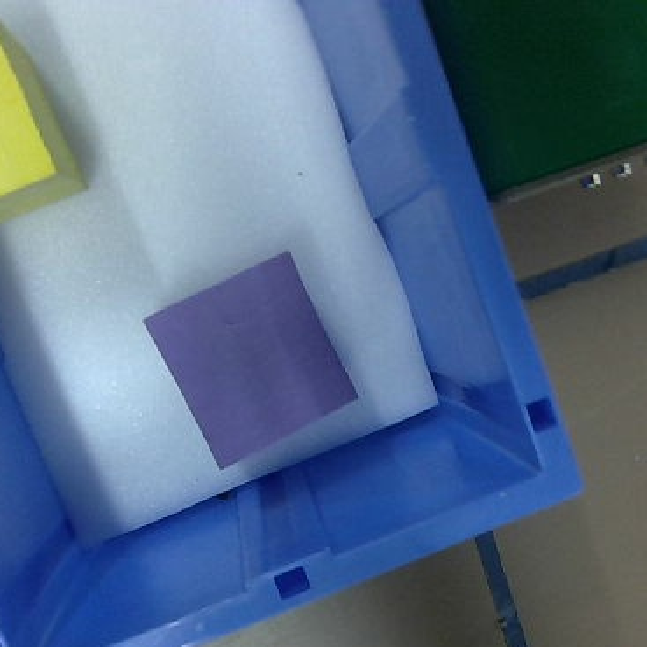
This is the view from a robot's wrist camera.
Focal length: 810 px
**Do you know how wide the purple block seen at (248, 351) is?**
Around 5.9 centimetres across.

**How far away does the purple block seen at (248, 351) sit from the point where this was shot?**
The depth is 30.7 centimetres.

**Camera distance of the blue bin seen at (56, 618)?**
Maybe 29.7 centimetres.

